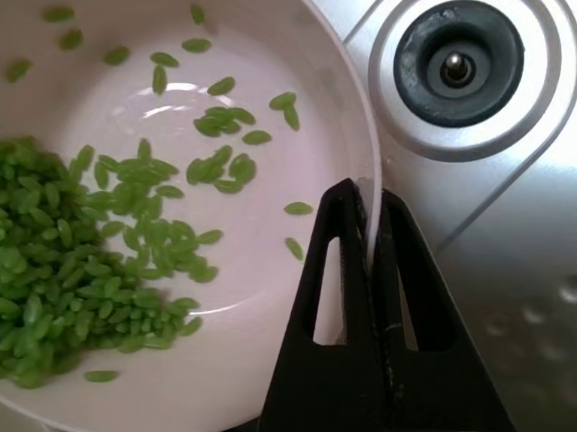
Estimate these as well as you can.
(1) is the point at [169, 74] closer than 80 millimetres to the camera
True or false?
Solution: False
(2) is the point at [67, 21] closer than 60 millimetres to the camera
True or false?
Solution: False
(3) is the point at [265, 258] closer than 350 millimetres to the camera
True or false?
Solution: True
